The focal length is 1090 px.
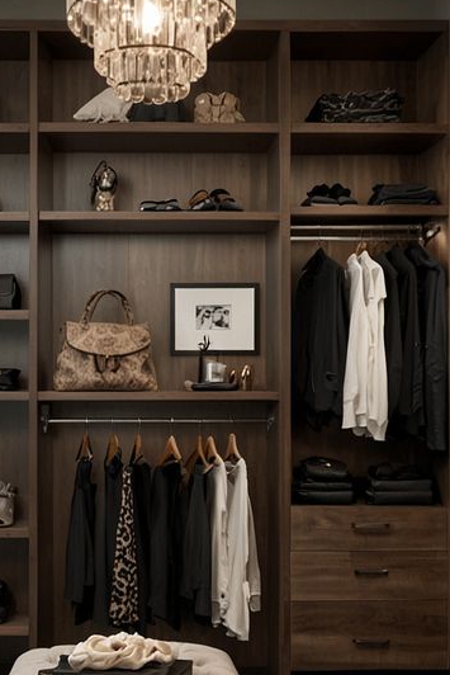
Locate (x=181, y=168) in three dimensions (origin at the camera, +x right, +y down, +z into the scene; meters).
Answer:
(-0.19, -0.75, 4.90)

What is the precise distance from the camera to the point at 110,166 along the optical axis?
4822 millimetres

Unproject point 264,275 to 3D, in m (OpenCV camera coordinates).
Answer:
(0.17, -0.27, 4.90)

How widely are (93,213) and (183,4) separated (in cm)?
161

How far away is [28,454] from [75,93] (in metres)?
1.62

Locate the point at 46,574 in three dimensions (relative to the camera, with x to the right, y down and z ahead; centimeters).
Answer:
(-78, 103, 465)

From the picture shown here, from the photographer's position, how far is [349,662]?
4354 mm

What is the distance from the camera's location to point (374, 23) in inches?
181

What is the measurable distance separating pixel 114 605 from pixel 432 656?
1300 millimetres

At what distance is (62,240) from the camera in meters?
4.84

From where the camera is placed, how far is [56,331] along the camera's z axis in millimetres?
4842

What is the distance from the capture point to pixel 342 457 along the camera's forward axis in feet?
15.7

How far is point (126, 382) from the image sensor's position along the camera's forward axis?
14.7 ft

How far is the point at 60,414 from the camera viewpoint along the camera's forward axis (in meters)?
4.79

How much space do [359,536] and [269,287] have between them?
1.16 meters

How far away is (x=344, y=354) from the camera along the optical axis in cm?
449

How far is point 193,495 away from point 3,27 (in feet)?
6.72

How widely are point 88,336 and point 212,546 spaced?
1.00 metres
